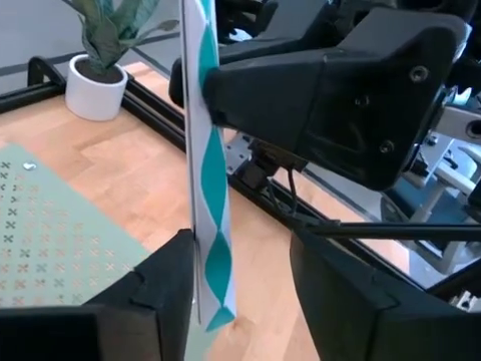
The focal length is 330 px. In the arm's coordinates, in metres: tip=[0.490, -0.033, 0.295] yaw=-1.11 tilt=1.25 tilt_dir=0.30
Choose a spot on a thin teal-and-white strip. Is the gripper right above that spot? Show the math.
Thin teal-and-white strip: at (208, 181)
Where the gripper would land: (235, 247)
Gap right in the picture ≈ -0.020 m
Gap up in the picture ≈ 0.005 m
Picture right, in the arm's axes = (cos(yaw), sin(yaw)) = (cos(-1.11), sin(-1.11)) = (0.445, -0.896)
Picture up, in the arm's axes = (-sin(yaw), cos(yaw)) = (0.896, 0.445)
Move = gap right × picture right + gap up × picture up = -0.020 × (0.445, -0.896) + 0.005 × (0.896, 0.445) = (-0.004, 0.020) m
Target = tip + move = (0.490, -0.033) + (-0.004, 0.020) = (0.486, -0.013) m
Distance to move = √((-0.004)² + 0.020²) = 0.02040 m
Lined up (within 0.02 m)? 0.02040 ≥ 0.02, so no
